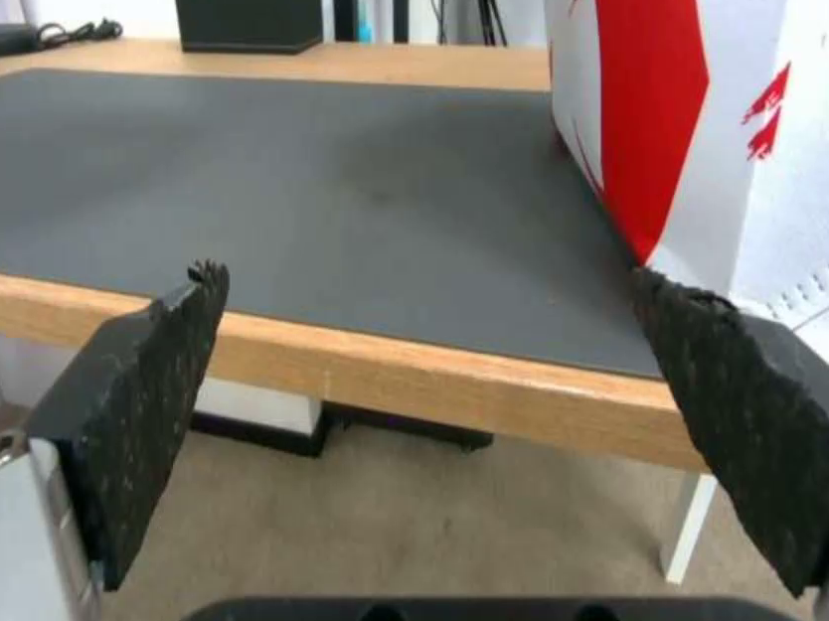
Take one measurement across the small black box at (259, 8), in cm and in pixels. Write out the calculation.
Physical span ~ 22.5 cm
Edges: (177, 10), (321, 7)
Span in pixels = sqrt((321 - 177)**2 + (10 - 7)**2) = 144 px
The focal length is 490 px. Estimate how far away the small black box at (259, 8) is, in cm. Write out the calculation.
Depth = focal length * physical span / span in pixels = 490 * 22.5 / 144 = 76.6 cm
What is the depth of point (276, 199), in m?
0.34
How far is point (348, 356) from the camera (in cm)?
23.2
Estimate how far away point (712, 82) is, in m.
0.18
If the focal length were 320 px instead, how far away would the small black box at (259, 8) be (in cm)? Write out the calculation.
Depth = focal length * physical span / span in pixels = 320 * 22.5 / 144 = 50.0 cm
